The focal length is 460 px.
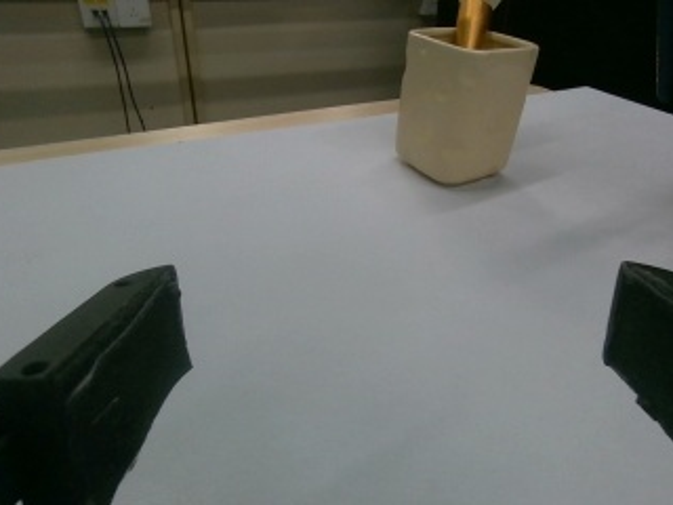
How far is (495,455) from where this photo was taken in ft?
0.605

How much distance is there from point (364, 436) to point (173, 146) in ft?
1.066

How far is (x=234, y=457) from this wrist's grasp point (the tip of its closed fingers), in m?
0.112

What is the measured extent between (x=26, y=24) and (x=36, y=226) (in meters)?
1.152

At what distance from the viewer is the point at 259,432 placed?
0.621ft

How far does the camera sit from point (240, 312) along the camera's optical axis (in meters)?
0.246

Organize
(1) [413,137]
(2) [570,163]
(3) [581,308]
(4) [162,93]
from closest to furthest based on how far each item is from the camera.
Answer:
(3) [581,308]
(1) [413,137]
(2) [570,163]
(4) [162,93]

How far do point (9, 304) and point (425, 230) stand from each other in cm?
25.2

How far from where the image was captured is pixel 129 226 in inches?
12.14

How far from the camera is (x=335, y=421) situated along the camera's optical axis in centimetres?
19.5

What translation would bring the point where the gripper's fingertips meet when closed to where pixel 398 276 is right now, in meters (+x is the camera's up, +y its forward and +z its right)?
(-0.007, 0.165, 0.025)

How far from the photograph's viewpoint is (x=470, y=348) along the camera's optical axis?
0.761 ft

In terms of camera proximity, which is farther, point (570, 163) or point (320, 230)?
point (570, 163)

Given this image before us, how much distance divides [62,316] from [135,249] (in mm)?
63

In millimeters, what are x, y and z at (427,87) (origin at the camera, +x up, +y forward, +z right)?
(127, 349, 70)

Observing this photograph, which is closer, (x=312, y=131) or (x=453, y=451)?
(x=453, y=451)

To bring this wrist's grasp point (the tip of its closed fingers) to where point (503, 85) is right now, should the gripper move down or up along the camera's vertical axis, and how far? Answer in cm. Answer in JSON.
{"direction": "up", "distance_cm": 13.1}

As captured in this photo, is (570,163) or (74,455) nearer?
(74,455)

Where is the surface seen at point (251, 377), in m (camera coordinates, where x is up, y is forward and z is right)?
(-0.058, 0.212, -0.039)

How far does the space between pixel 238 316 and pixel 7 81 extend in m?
1.311

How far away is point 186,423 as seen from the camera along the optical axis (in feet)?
0.627

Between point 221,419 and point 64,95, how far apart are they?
1.361 meters

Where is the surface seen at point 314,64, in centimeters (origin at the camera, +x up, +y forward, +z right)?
(66.4, 161.2, -7.8)

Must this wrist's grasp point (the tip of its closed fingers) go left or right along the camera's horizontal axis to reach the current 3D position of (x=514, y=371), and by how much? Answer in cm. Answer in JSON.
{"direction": "right", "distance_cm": 7.4}

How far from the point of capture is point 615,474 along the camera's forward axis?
179 mm

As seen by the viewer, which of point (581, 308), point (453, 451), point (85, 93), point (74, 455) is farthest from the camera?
point (85, 93)

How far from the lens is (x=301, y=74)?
160.9cm
